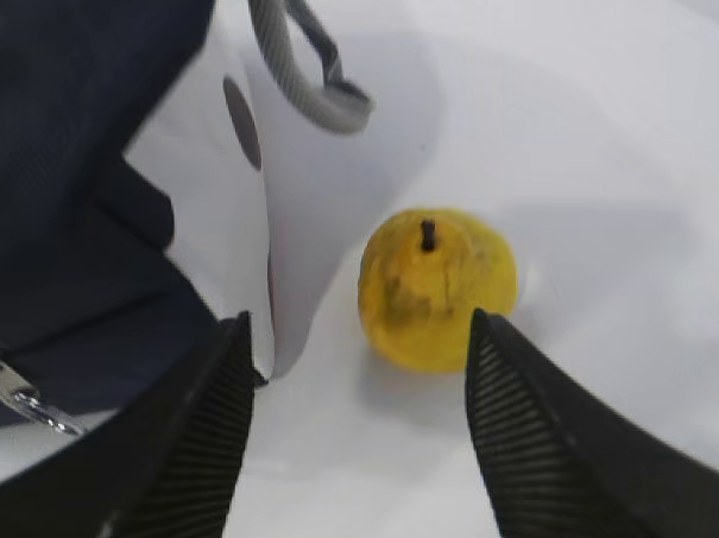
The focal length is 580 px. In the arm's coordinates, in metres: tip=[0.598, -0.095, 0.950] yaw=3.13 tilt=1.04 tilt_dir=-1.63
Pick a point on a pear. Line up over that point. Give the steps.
Pear: pixel (435, 286)
Going straight down, the gripper lands at: (328, 494)
Error right in the image ≈ 0.035 m
Error up in the image ≈ 0.054 m
Image right, in the arm's axes = (cos(yaw), sin(yaw)) = (cos(3.13), sin(3.13)) = (-1.000, 0.012)
Image up, in the arm's axes = (-sin(yaw), cos(yaw)) = (-0.012, -1.000)
Move = error right * image right + error up * image up = 0.035 * (-1.000, 0.012) + 0.054 * (-0.012, -1.000) = (-0.036, -0.054) m
Goal = tip + move = (0.598, -0.095) + (-0.036, -0.054) = (0.562, -0.149) m
Distance to move = sqrt((-0.036)^2 + (-0.054)^2) = 0.065 m
Lined up to begin with (within 0.02 m)? 0.065 >= 0.02, so no
